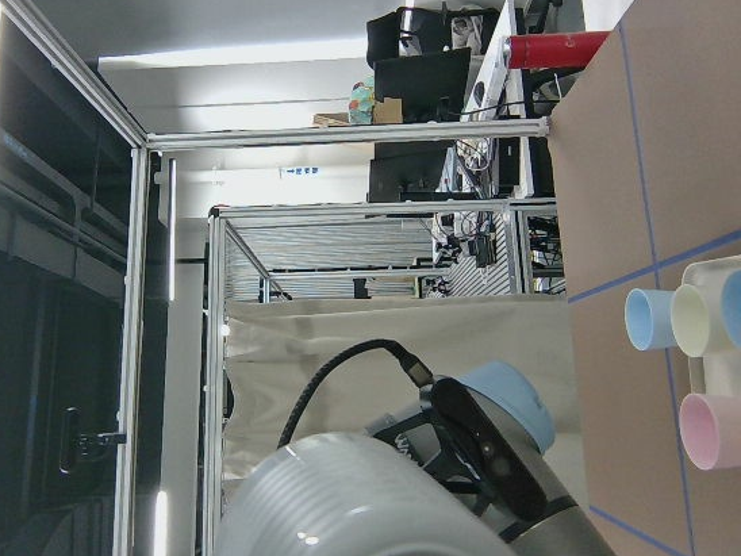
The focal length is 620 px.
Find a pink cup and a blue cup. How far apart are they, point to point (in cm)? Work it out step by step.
Pink cup: pixel (709, 418), depth ≈ 64.5 cm
Blue cup: pixel (649, 307), depth ≈ 73.7 cm
Gap in the image plane ≈ 10.6 cm
Depth gap = 73.7 - 64.5 = 9.2 cm
Straight-line distance = √(gap in the image plane² + depth gap²) = √(10.6² + 9.2²) = 14.0 cm
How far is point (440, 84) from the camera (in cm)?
217.6
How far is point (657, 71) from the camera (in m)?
0.875
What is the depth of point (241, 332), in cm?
190.8
